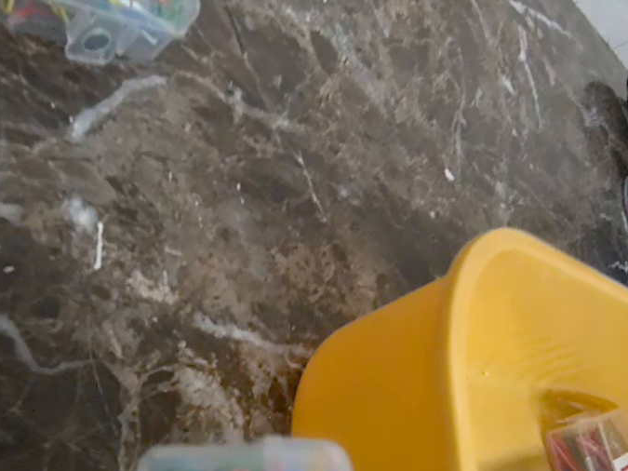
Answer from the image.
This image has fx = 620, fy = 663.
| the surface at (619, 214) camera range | 19.5 inches. |
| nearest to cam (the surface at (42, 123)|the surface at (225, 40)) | The surface at (42, 123). |
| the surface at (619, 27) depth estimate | 25.7 inches. |
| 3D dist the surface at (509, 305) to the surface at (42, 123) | 5.9 inches. |
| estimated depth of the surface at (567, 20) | 21.2 inches. |
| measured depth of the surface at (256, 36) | 9.2 inches. |
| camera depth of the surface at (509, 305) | 8.3 inches. |
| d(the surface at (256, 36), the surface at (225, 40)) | 0.7 inches. |
